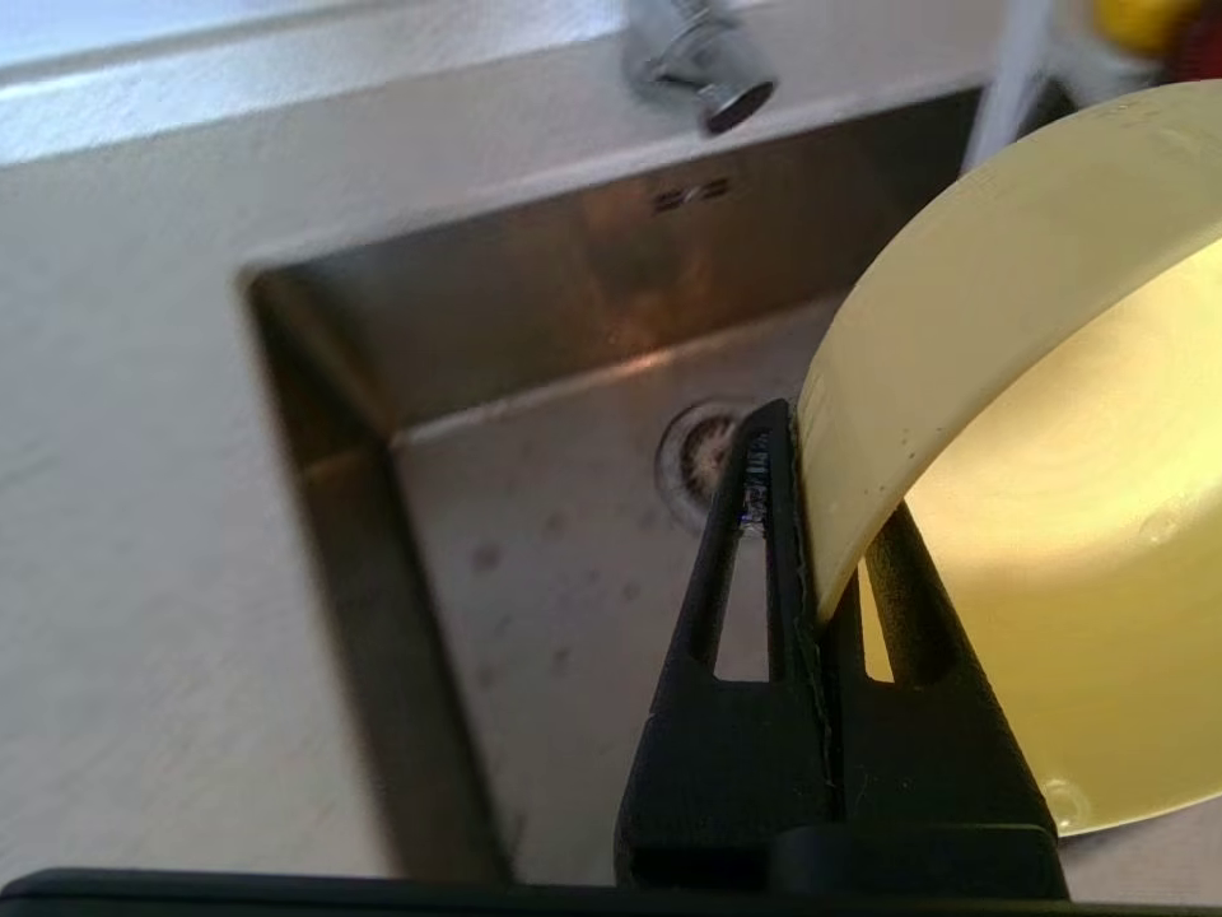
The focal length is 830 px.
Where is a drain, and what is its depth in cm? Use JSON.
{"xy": [696, 441], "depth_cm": 63.9}
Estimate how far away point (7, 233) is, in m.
0.42
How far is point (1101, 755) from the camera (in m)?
0.15
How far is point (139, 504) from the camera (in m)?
0.38
